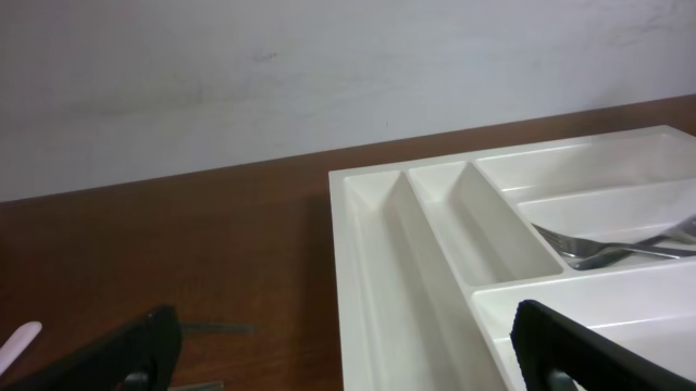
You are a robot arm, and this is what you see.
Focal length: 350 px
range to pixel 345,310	10 in
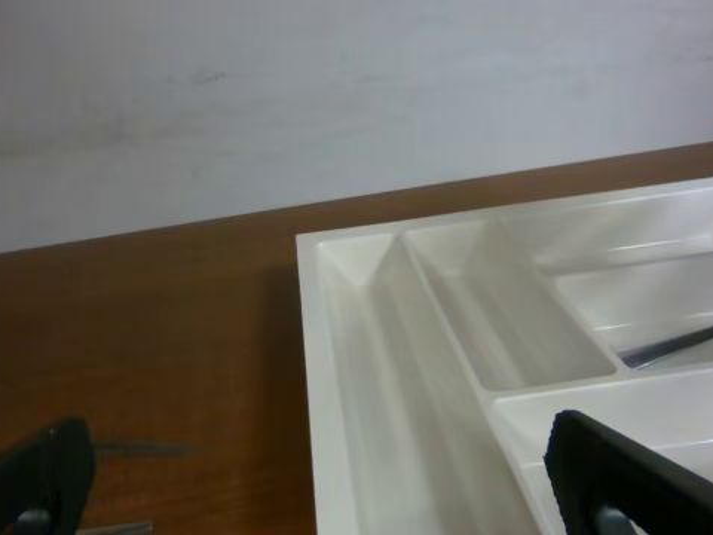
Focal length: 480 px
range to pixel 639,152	26 in
